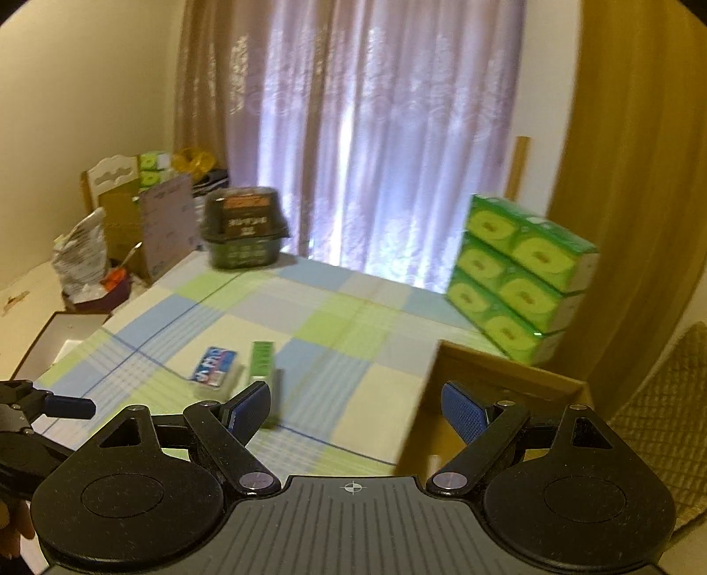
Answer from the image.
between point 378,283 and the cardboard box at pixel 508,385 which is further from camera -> Point 378,283
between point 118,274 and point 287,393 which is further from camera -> Point 118,274
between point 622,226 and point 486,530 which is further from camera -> Point 622,226
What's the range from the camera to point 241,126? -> 59.2 inches
